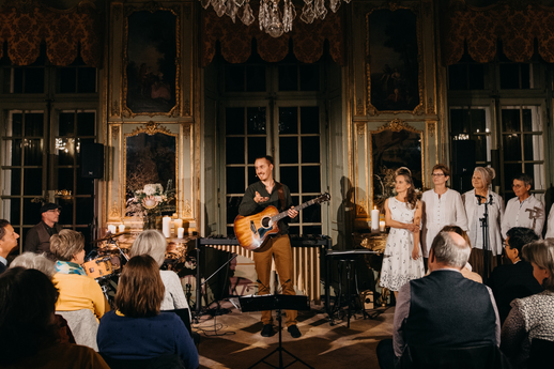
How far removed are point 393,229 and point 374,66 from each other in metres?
2.55

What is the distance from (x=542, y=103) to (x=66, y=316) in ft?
23.9

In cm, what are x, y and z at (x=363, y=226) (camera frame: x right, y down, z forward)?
(125, 60, 625)

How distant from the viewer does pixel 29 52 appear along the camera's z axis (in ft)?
20.9

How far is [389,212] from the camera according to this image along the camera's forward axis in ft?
17.3

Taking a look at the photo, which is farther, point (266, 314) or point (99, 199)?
point (99, 199)

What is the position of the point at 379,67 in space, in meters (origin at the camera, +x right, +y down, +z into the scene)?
(1.52, -1.74, 6.44)

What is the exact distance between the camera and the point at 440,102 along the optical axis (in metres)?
6.36

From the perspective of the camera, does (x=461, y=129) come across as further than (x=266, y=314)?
Yes

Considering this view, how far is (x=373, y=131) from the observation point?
20.9ft

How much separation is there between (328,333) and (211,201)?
2819mm

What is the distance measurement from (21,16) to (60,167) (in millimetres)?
2252

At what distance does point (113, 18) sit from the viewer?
647 centimetres

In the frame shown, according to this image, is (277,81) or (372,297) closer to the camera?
(372,297)

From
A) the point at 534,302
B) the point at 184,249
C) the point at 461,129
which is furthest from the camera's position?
the point at 461,129

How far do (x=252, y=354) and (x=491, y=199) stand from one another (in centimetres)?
321

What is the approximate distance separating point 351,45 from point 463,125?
88.8 inches

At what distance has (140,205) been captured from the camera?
6.07m

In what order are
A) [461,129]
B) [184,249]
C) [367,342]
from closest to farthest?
[367,342] → [184,249] → [461,129]

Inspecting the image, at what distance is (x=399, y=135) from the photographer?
20.9 feet

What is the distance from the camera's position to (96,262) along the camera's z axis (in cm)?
412

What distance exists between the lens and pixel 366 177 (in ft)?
20.7

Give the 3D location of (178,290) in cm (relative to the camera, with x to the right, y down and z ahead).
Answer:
(-67, 71, 293)
